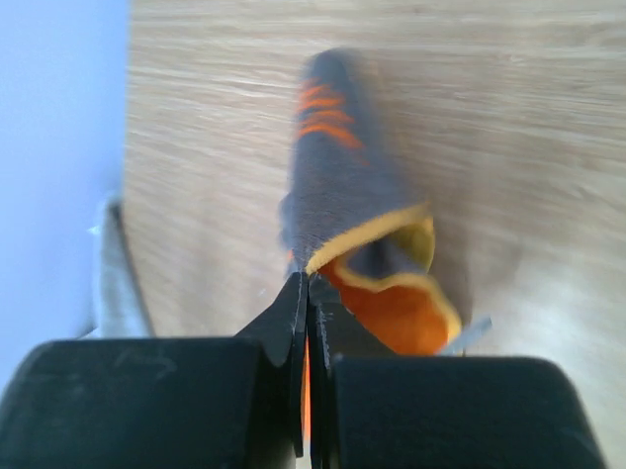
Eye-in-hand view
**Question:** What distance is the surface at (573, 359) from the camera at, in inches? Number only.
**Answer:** 8.8

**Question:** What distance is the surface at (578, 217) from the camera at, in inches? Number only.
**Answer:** 8.5

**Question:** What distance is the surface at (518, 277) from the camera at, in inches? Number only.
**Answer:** 9.3

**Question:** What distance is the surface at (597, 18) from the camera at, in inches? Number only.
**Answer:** 7.8

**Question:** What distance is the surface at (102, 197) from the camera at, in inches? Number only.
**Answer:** 22.2

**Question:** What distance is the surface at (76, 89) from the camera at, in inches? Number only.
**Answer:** 19.6

